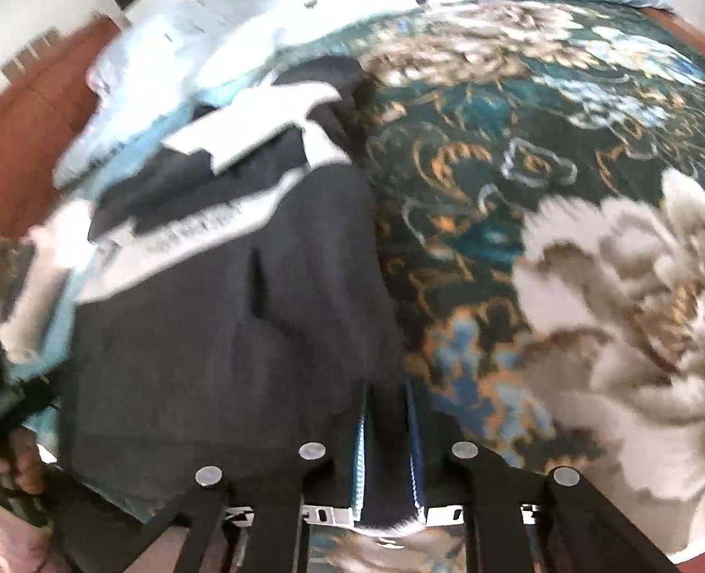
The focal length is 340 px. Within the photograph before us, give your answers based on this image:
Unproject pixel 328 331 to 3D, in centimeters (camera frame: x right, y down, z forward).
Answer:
(-1.1, 2.1, 15.7)

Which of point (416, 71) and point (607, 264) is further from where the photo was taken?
point (416, 71)

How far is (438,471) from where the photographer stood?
0.07 metres

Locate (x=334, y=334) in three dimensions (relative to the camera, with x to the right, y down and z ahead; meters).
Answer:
(-0.008, 0.023, 0.154)

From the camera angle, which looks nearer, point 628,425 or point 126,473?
point 628,425

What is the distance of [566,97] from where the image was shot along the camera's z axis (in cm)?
21.2

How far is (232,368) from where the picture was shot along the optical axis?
17.4cm

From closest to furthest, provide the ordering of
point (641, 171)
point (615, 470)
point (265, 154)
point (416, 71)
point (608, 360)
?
point (615, 470)
point (608, 360)
point (641, 171)
point (265, 154)
point (416, 71)

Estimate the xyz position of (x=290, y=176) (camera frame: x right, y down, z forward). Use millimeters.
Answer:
(-49, -84, 244)

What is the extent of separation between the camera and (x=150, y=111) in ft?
2.15

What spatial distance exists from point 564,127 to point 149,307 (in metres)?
0.36

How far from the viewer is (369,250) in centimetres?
16.5

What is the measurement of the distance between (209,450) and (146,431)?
0.07 metres

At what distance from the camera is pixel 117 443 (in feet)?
0.58

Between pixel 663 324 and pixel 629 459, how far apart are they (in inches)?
2.76

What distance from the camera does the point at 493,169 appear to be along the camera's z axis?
19.5 cm

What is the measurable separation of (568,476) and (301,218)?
7.01 inches

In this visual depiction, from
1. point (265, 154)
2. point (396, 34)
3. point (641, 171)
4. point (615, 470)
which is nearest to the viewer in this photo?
point (615, 470)

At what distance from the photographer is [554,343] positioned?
134 millimetres

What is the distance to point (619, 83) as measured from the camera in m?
0.20

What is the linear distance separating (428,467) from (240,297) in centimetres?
15.6

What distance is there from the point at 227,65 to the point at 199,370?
69.0cm

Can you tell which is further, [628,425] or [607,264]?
[607,264]
